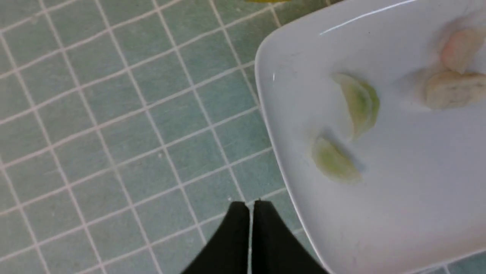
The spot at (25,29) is 0.0 inches above the countertop.
